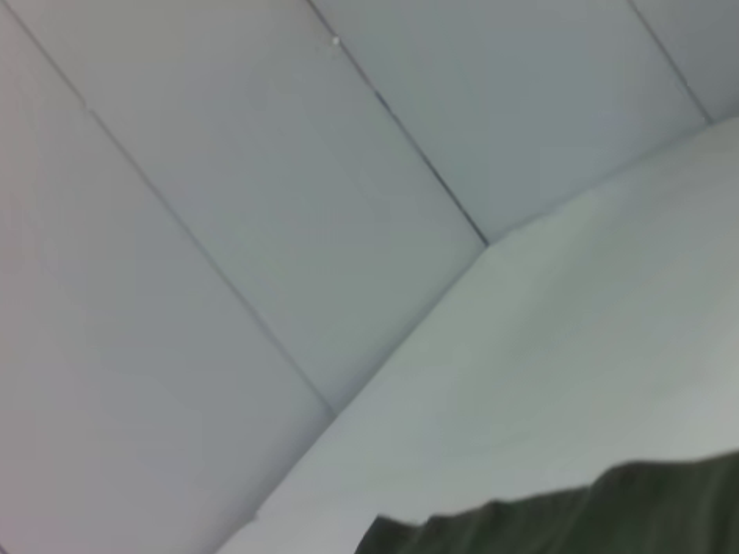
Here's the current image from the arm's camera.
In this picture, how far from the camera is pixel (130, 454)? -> Approximately 106.5 centimeters.
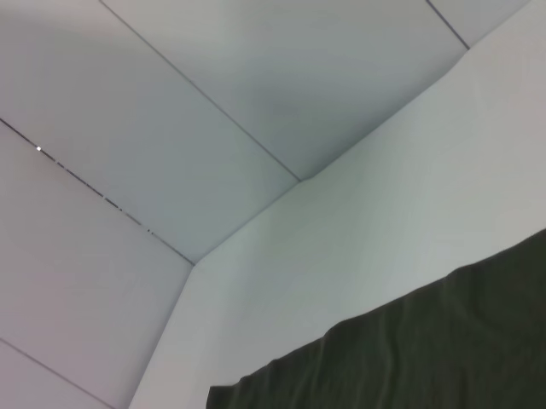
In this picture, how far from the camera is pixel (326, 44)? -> Approximately 90.7 centimeters.
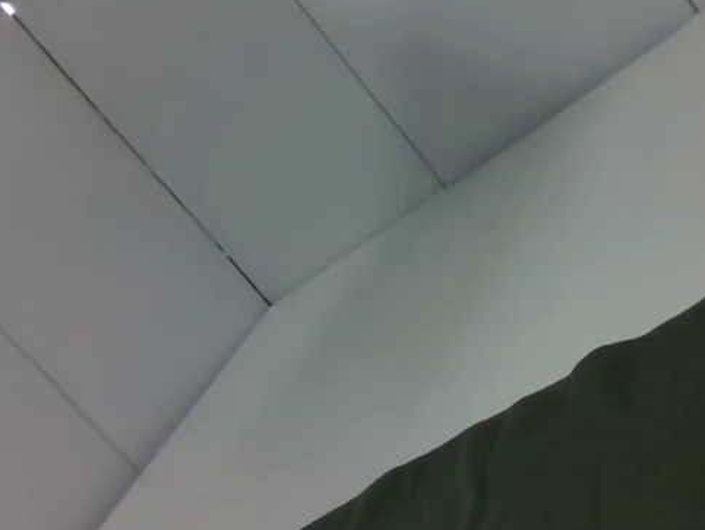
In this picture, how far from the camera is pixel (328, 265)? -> Approximately 146.8 centimeters.
